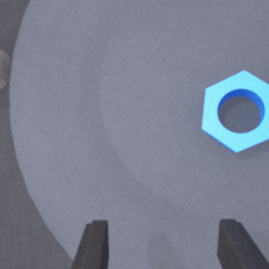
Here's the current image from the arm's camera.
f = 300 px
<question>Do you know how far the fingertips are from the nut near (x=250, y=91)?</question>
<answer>77 millimetres.</answer>
